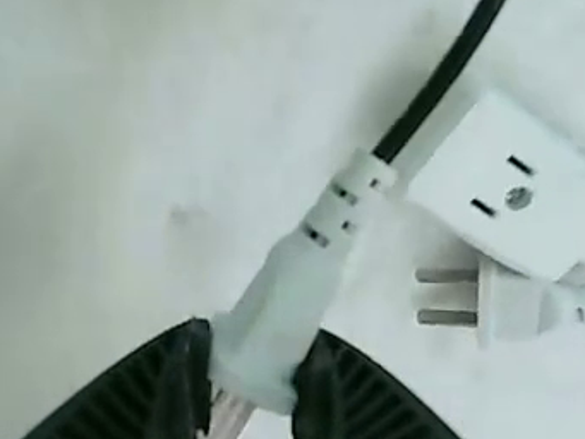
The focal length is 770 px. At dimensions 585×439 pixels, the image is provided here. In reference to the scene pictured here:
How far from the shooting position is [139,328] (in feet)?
0.677

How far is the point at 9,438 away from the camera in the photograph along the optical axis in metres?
0.223

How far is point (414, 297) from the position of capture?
0.201 m

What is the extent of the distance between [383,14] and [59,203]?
90mm

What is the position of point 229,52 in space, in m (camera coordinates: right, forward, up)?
(-0.014, 0.175, 0.037)

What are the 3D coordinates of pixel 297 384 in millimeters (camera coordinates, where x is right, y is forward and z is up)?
(1, 128, -28)

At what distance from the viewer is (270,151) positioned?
18.5 centimetres

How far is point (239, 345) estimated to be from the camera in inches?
5.11

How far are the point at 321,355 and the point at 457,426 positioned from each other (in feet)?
0.353

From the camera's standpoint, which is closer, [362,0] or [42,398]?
[362,0]

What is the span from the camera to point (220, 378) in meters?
0.129

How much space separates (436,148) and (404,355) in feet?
0.230

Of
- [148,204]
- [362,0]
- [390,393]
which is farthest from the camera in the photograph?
[148,204]

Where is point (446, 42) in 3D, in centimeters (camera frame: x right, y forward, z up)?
(3.4, 17.3, 3.9)

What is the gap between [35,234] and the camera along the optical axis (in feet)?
0.640

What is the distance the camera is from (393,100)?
0.179 metres

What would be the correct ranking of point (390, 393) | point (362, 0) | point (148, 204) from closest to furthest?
point (390, 393) → point (362, 0) → point (148, 204)

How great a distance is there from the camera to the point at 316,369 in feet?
0.406

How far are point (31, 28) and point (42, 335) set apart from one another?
3.22 inches

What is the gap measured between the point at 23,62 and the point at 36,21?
0.010 m

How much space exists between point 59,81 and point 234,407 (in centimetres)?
9.0

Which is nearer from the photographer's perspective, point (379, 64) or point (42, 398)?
point (379, 64)

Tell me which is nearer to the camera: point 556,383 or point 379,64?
point 379,64
